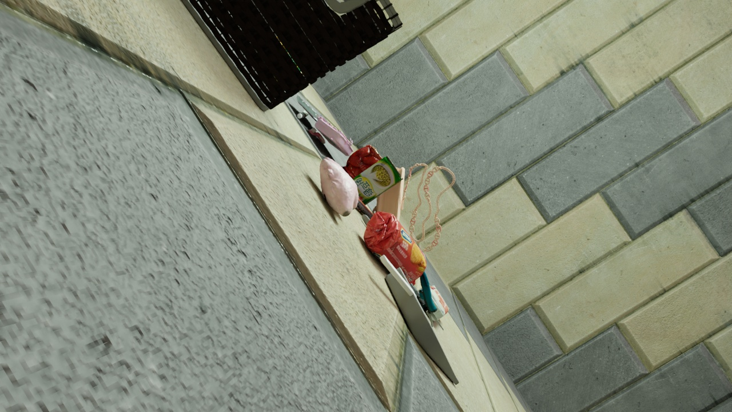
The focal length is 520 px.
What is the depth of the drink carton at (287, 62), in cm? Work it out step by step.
Endpoints: (274, 48), (298, 82)
Physical span ≈ 9.8 cm
Apparent span = √((298 - 274)² + (82 - 48)²) = 42 px
Depth = focal length · physical span / apparent span = 520 · 9.8 / 42 = 121.3 cm
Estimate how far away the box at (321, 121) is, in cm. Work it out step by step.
Endpoints: (296, 97), (353, 151)
Physical span ≈ 19.4 cm
Apparent span = √((353 - 296)² + (151 - 97)²) = 79 px
Depth = focal length · physical span / apparent span = 520 · 19.4 / 79 = 127.7 cm
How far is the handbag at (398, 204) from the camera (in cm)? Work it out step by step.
Endpoints: (454, 173), (410, 233)
Physical span ≈ 18.0 cm
Apparent span = √((454 - 410)² + (233 - 173)²) = 74 px
Depth = focal length · physical span / apparent span = 520 · 18.0 / 74 = 126.5 cm
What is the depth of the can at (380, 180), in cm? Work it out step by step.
Endpoints: (359, 196), (397, 170)
Physical span ≈ 10.4 cm
Apparent span = √((397 - 359)² + (196 - 170)²) = 46 px
Depth = focal length · physical span / apparent span = 520 · 10.4 / 46 = 117.6 cm
